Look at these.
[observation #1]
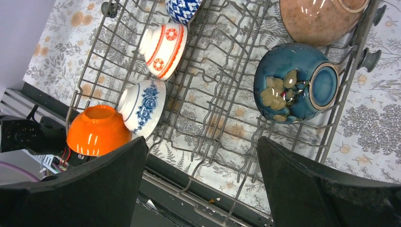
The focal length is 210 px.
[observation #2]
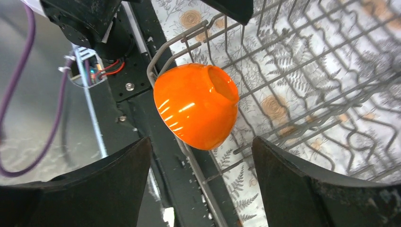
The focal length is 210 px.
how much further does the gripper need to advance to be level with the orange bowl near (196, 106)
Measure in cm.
6.1cm
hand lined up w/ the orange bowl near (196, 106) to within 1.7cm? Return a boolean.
false
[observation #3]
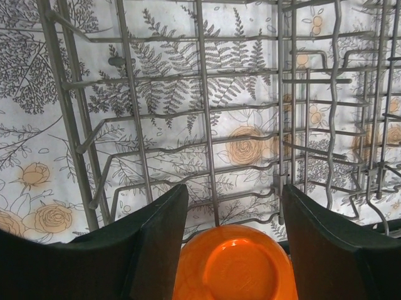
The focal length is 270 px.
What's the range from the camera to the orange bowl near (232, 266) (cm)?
18.9cm
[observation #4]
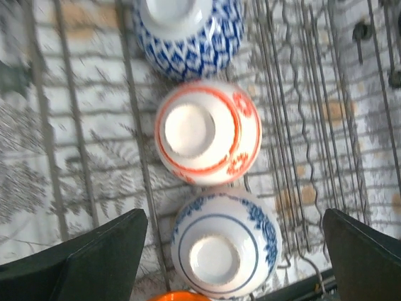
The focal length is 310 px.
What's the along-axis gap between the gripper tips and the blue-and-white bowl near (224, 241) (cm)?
4.5cm
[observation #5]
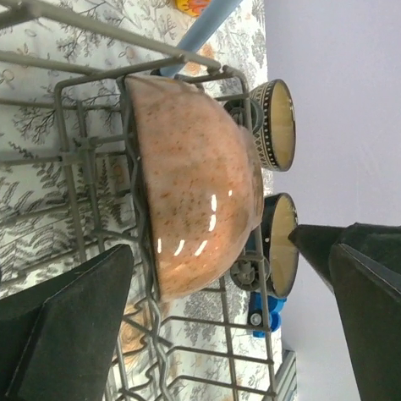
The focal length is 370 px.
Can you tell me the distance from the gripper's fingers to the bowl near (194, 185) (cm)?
3.3cm
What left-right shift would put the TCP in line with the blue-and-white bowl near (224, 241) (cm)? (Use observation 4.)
1.2cm to the left
